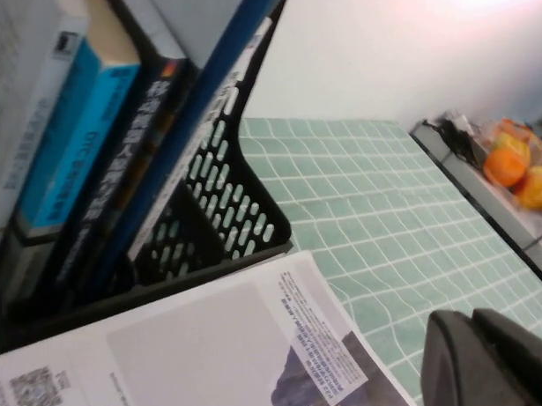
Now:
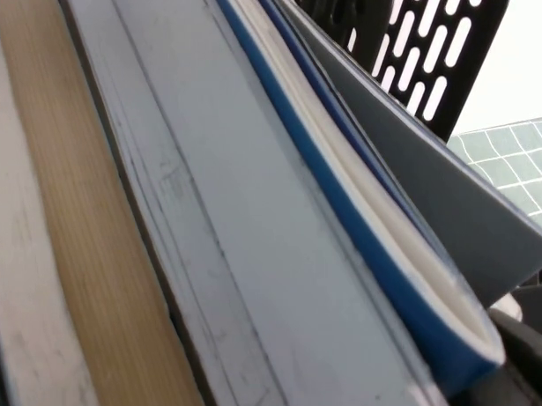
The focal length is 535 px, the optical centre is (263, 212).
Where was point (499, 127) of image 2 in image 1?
[323, 114]
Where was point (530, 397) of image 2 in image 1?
on the gripper
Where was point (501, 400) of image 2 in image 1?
on the gripper
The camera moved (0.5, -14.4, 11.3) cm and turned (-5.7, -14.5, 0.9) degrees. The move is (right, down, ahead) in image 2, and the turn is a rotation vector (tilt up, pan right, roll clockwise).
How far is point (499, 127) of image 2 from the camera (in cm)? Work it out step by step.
Same point in image 1: (323, 114)
Lens distortion: small
Without the rotation = (323, 114) rotated by (5.7, 14.5, -0.9) degrees = (469, 47)
Shift in y = 47 - 127 = -80 px
Pixels from centre = 47 - 212 = -165 px
Depth = (focal length · move down - pixels from centre · move ahead) / shift = (535 · (-14.4) - (-165) · 11.3) / (-80) = (-7704 - (-1864.5)) / (-80) = -5839.5 / (-80) = 73.0 cm
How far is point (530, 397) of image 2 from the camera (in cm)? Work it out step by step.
Same point in image 1: it moves with the camera, so can't triangulate
Estimated depth ≈ 7.9 cm
